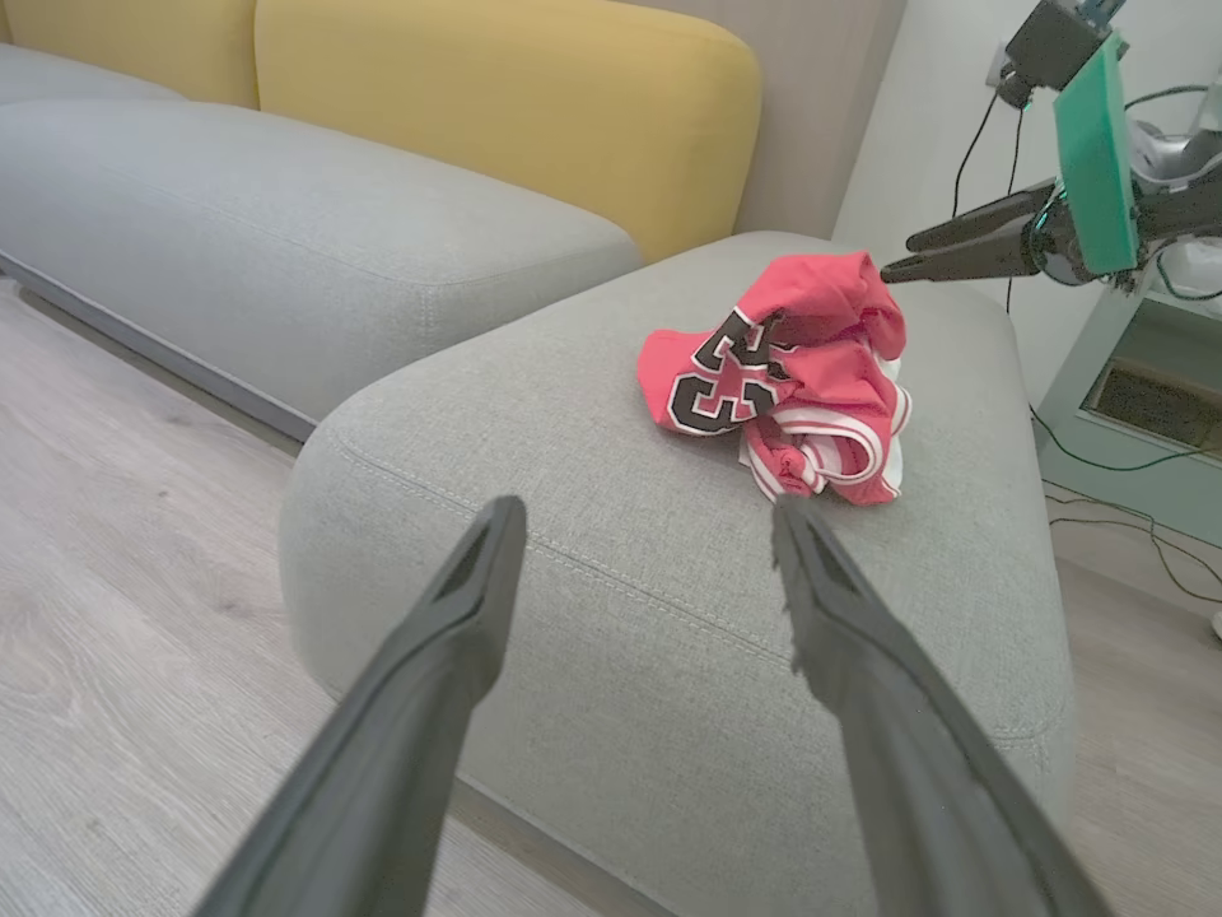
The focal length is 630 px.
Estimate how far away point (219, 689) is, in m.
0.601
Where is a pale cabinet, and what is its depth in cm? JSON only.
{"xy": [1212, 503], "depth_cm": 121.3}
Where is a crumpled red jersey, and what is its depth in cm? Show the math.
Position in the image: (783, 375)
Opposite edges: (641, 389), (897, 377)
Size in the image = sqrt((897 - 641)**2 + (389 - 377)**2) = 256 px
Physical size ~ 17.2 cm
Depth = focal length * physical size / size in the image = 630 * 17.2 / 256 = 42.3 cm
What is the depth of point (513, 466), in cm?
41.7
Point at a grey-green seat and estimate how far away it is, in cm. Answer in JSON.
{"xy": [619, 599], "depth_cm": 36.1}
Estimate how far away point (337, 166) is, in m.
0.978
